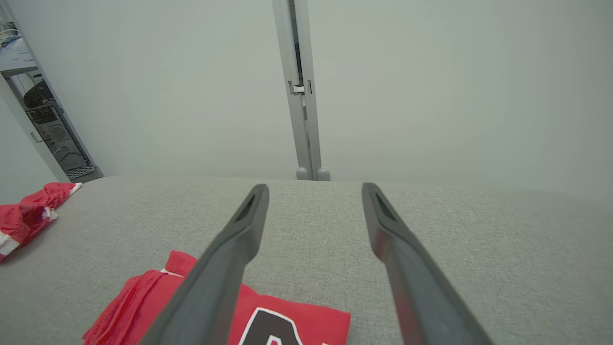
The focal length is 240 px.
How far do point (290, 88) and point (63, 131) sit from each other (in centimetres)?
172.9

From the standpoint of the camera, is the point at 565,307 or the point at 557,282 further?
the point at 557,282

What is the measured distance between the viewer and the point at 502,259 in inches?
9.66

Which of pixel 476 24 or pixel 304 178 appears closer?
pixel 476 24

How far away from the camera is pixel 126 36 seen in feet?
2.270

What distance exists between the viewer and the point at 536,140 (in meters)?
0.544

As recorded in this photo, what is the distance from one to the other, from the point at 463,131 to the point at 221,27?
671 millimetres

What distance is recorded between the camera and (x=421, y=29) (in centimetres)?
50.1

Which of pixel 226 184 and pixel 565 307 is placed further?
pixel 226 184

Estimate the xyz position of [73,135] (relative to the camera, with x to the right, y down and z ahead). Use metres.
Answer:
(-1.015, -0.156, 0.995)

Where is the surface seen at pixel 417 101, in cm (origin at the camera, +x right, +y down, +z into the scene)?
(27.3, -17.1, 57.2)

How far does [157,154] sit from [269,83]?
1.855 feet

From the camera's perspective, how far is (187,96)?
738mm

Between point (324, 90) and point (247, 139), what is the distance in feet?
0.967

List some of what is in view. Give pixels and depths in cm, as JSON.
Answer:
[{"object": "garment", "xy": [138, 306], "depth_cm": 19.7}]

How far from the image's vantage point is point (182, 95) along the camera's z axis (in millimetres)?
741

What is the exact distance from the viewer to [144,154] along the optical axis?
924 millimetres

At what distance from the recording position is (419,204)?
343 millimetres
